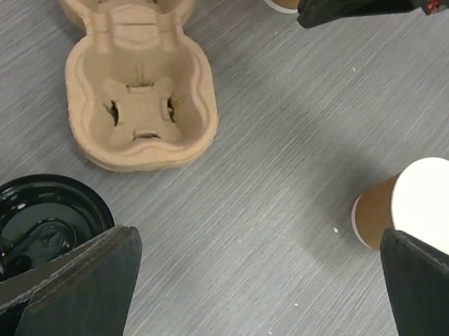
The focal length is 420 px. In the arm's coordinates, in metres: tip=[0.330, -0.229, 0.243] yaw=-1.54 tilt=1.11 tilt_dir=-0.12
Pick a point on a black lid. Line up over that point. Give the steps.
Black lid: pixel (39, 216)
Spot straight below the gripper: (187, 260)
Error right in the image ≈ -0.107 m
Error up in the image ≈ 0.027 m
Image right, in the arm's axes = (cos(yaw), sin(yaw)) = (cos(-1.54), sin(-1.54)) = (0.031, -1.000)
Image up, in the arm's axes = (-sin(yaw), cos(yaw)) = (1.000, 0.031)
Move = error right · image right + error up · image up = -0.107 · (0.031, -1.000) + 0.027 · (1.000, 0.031) = (0.024, 0.108) m
Target = tip + move = (0.330, -0.229) + (0.024, 0.108) = (0.354, -0.121) m
Distance to move = √(0.024² + 0.108²) = 0.111 m
Lined up already (within 0.02 m)? 0.111 ≥ 0.02, so no
